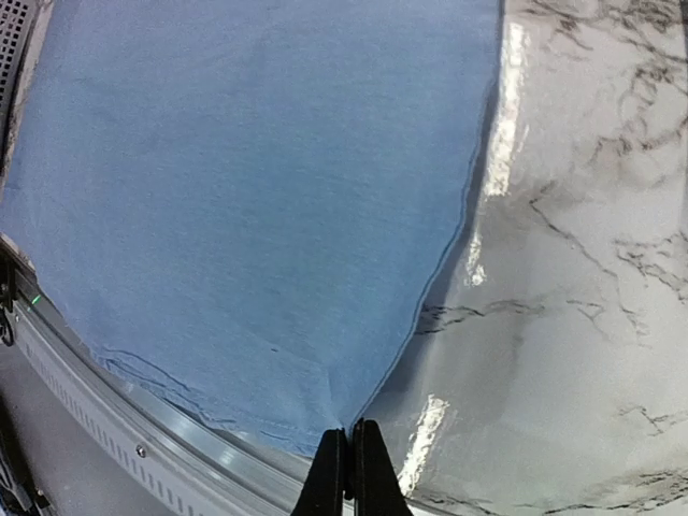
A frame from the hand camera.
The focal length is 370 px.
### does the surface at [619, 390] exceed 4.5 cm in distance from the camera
Yep.

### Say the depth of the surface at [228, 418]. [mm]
Roughly 167 mm.

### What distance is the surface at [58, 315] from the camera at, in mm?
Roughly 264 mm.

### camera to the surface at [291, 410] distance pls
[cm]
Roughly 15.1 cm.

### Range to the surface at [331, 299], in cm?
Roughly 14.0 cm.

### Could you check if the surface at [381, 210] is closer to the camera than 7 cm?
Nope.

